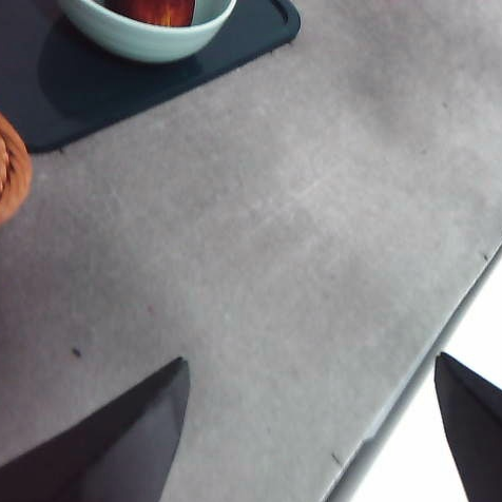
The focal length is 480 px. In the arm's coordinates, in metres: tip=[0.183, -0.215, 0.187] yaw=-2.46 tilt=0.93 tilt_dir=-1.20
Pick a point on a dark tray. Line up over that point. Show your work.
Dark tray: pixel (60, 89)
Going straight down, the gripper lands at: (198, 451)
Error right in the picture ≈ -0.112 m
Error up in the picture ≈ 0.204 m
Picture right, in the arm's axes = (cos(yaw), sin(yaw)) = (cos(-2.46), sin(-2.46)) = (-0.777, -0.630)
Picture up, in the arm's axes = (-sin(yaw), cos(yaw)) = (0.630, -0.777)
Move = error right × picture right + error up × picture up = -0.112 × (-0.777, -0.630) + 0.204 × (0.630, -0.777) = (0.216, -0.088) m
New position = tip + move = (0.183, -0.215) + (0.216, -0.088) = (0.399, -0.303) m
Distance to move = √(0.216² + (-0.088)²) = 0.233 m
Lined up already (within 0.02 m)? 0.233 ≥ 0.02, so no
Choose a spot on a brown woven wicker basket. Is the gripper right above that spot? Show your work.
Brown woven wicker basket: pixel (0, 163)
Going straight down, the gripper lands at: (198, 451)
Error right in the picture ≈ -0.112 m
Error up in the picture ≈ 0.105 m
Picture right, in the arm's axes = (cos(yaw), sin(yaw)) = (cos(-2.46), sin(-2.46)) = (-0.777, -0.630)
Picture up, in the arm's axes = (-sin(yaw), cos(yaw)) = (0.630, -0.777)
Move = error right × picture right + error up × picture up = -0.112 × (-0.777, -0.630) + 0.105 × (0.630, -0.777) = (0.153, -0.011) m
New position = tip + move = (0.183, -0.215) + (0.153, -0.011) = (0.336, -0.226) m
Distance to move = √(0.153² + (-0.011)²) = 0.153 m
Lined up (within 0.02 m)? 0.153 ≥ 0.02, so no
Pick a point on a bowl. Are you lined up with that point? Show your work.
Bowl: pixel (138, 41)
Going straight down, the gripper lands at: (198, 451)
Error right in the picture ≈ -0.072 m
Error up in the picture ≈ 0.223 m
Picture right, in the arm's axes = (cos(yaw), sin(yaw)) = (cos(-2.46), sin(-2.46)) = (-0.777, -0.630)
Picture up, in the arm's axes = (-sin(yaw), cos(yaw)) = (0.630, -0.777)
Move = error right × picture right + error up × picture up = -0.072 × (-0.777, -0.630) + 0.223 × (0.630, -0.777) = (0.196, -0.128) m
New position = tip + move = (0.183, -0.215) + (0.196, -0.128) = (0.379, -0.343) m
Distance to move = √(0.196² + (-0.128)²) = 0.234 m
Lined up (within 0.02 m)? 0.234 ≥ 0.02, so no
